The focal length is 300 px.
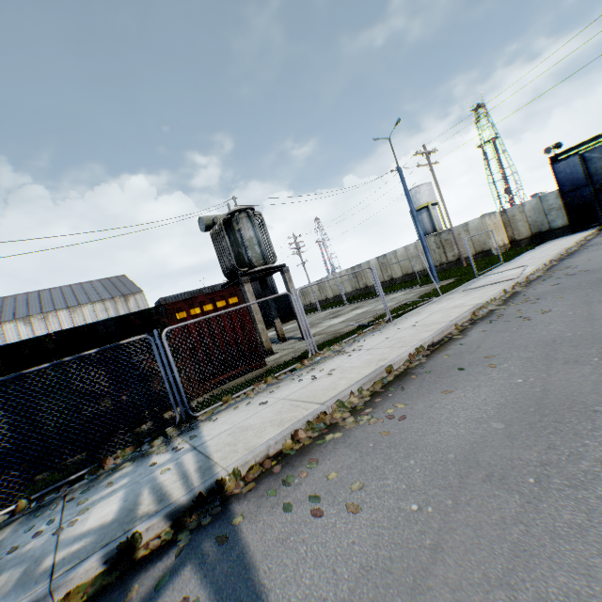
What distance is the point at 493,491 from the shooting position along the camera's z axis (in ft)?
8.29

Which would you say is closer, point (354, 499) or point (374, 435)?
point (354, 499)

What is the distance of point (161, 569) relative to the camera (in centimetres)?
290

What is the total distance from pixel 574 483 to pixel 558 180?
94.7 ft

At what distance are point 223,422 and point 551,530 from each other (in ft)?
17.0

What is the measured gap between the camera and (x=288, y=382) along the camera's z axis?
24.4 feet

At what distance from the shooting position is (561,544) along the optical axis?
1.95m

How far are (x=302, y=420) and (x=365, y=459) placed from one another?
4.69ft

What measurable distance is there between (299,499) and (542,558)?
2.11 metres

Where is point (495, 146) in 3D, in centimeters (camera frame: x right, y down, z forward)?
(4965, -3955, 7694)

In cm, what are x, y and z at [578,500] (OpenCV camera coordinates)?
(203, 146, 220)

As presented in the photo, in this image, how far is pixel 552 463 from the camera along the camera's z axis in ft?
8.57

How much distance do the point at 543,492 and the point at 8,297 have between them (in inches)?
2609

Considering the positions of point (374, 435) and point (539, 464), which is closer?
point (539, 464)

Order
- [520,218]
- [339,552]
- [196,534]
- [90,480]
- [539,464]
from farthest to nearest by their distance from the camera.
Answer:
[520,218], [90,480], [196,534], [539,464], [339,552]

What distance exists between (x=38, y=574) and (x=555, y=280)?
13.2 metres

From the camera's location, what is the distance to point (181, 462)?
15.6 feet

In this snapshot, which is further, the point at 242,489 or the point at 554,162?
the point at 554,162

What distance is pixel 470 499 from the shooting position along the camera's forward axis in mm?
2520

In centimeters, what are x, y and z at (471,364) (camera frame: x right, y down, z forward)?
(301, 112, 530)

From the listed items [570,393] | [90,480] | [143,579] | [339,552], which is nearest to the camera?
[339,552]

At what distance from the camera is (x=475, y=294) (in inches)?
426

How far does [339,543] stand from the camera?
2.53 m
